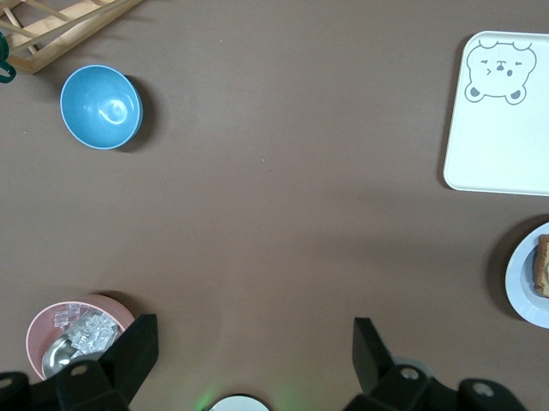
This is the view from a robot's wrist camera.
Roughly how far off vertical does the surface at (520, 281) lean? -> 70°
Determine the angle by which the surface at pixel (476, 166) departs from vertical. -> 90°
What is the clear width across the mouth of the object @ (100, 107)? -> 122 mm
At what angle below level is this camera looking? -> 79°
